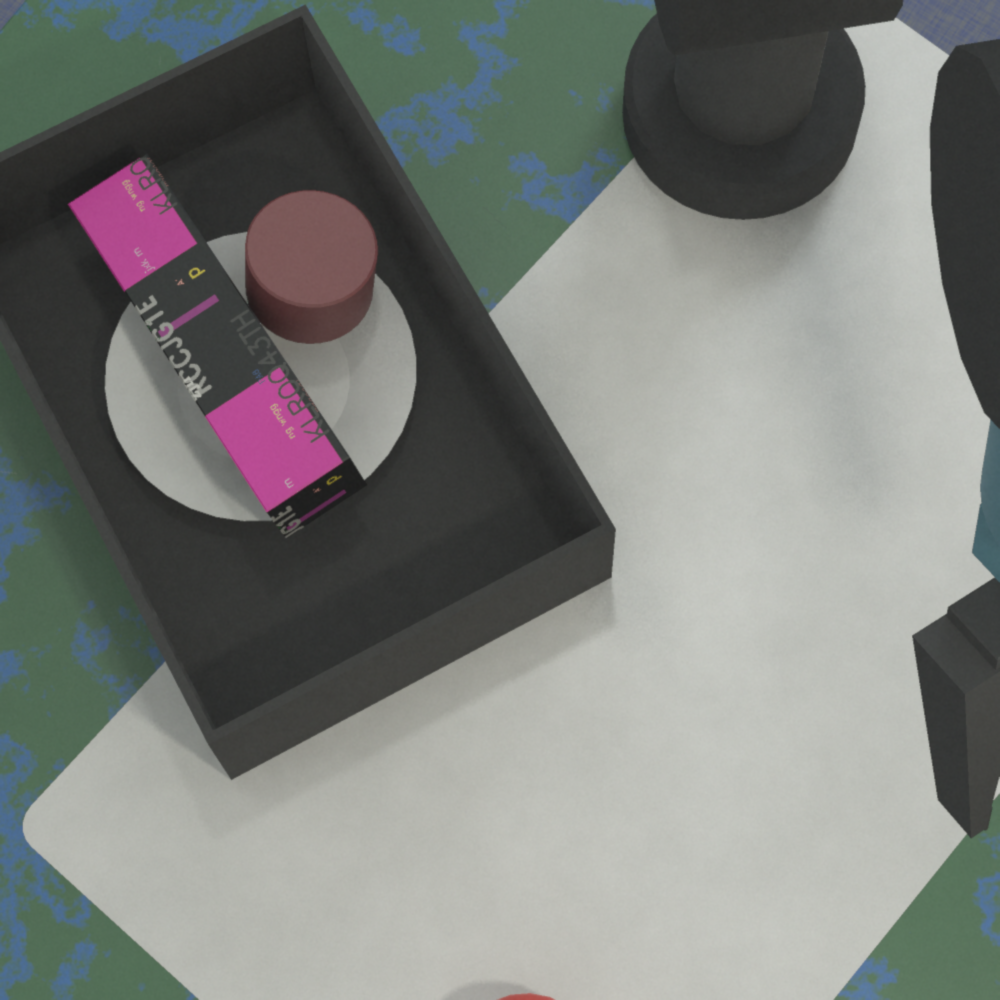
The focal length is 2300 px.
Tell me the distance between the box @ (x=218, y=347) and the cylinder @ (x=310, y=266). Use mm. Tell me briefly.
57 millimetres or so.
Looking at this photo, what's the depth of the cylinder @ (x=310, y=266)? Use mm. Tell me briefly.
Somewhere near 1058 millimetres.
For the log: distance between the surface at (x=494, y=585) and the surface at (x=322, y=783)? Use mm. Tell me briefly.
~131 millimetres
What is the distance between the camera and the box @ (x=218, y=347)? Use mm. Tell me briefly.
The box @ (x=218, y=347) sits about 1051 millimetres away.
Find the distance between the surface at (x=96, y=308) and the camera. Use mm. Tell me briefly.
Somewhere near 1125 millimetres.
